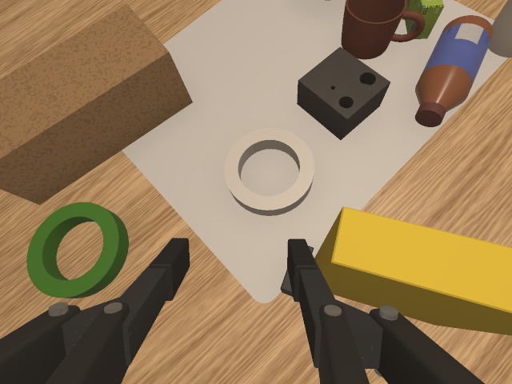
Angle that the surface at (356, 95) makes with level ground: 1°
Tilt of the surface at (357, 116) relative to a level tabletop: 89°
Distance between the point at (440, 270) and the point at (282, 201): 8.6 inches
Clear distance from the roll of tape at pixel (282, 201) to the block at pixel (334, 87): 1.8 inches
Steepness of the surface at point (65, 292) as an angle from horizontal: 0°
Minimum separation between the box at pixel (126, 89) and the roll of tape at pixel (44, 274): 1.6 inches
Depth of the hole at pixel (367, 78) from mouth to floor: 0.8 inches
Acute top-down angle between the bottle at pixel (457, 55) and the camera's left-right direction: 60°
